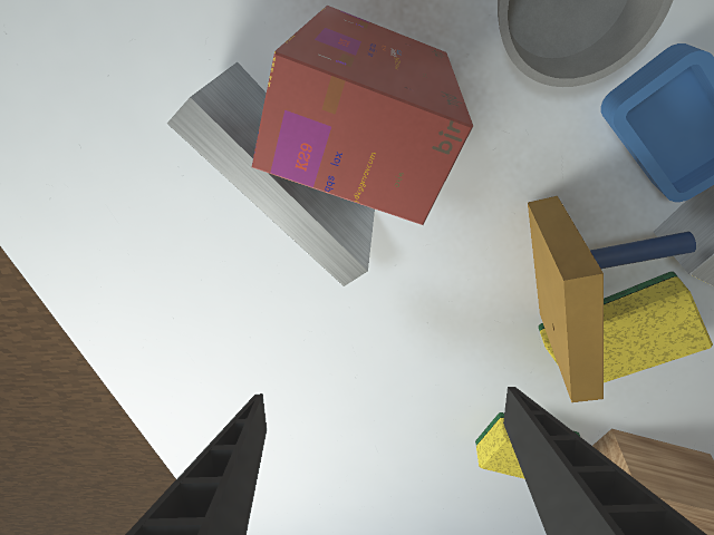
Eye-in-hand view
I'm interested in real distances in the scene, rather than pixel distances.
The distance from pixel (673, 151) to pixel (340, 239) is 22.4 cm.
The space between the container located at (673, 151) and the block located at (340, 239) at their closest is 16.3 cm.
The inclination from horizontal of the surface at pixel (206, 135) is 0 degrees.
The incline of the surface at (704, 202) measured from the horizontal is 90 degrees.
